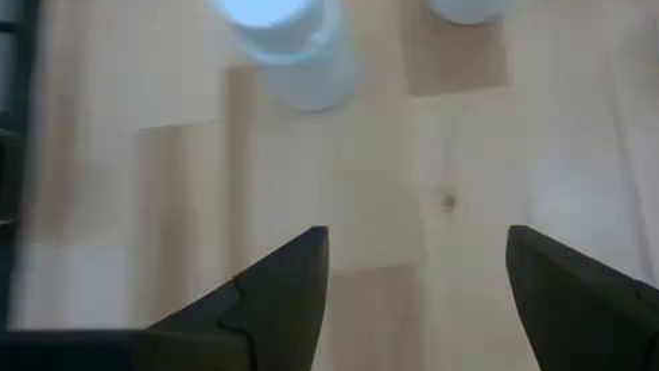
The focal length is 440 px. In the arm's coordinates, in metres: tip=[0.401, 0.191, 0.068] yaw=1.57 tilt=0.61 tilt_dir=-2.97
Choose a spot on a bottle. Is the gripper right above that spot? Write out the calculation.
Bottle: at (275, 8)
Where the gripper would land: (425, 255)
Error right in the image ≈ -0.044 m
Error up in the image ≈ 0.073 m
Image right, in the arm's axes = (cos(yaw), sin(yaw)) = (cos(1.57), sin(1.57)) = (0.001, 1.000)
Image up, in the arm's axes = (-sin(yaw), cos(yaw)) = (-1.000, 0.001)
Move = error right × image right + error up × image up = -0.044 × (0.001, 1.000) + 0.073 × (-1.000, 0.001) = (-0.073, -0.044) m
Target = tip + move = (0.401, 0.191) + (-0.073, -0.044) = (0.328, 0.147) m
Length of the move = √((-0.073)² + (-0.044)²) = 0.085 m
Lined up (within 0.02 m)? 0.085 ≥ 0.02, so no
